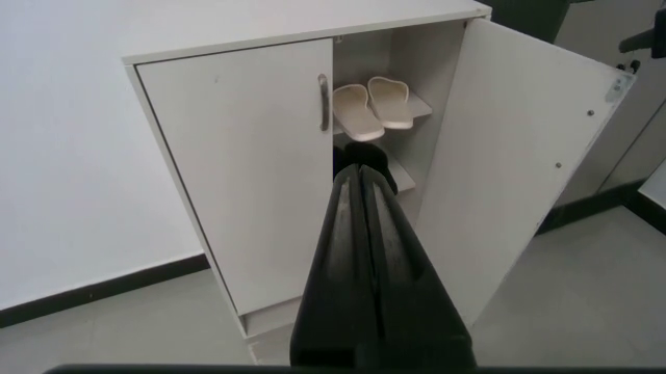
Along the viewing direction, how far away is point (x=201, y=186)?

49.7 centimeters

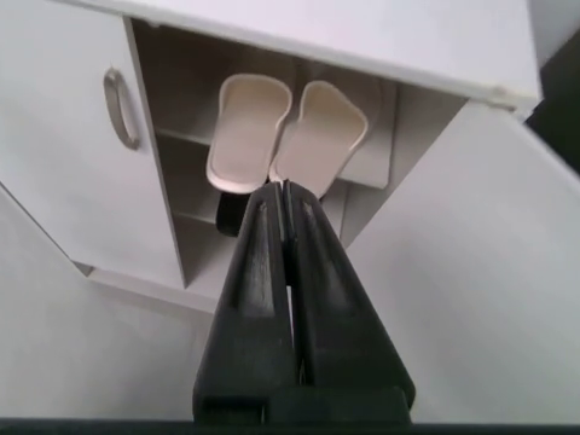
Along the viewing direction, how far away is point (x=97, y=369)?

84.5 centimeters

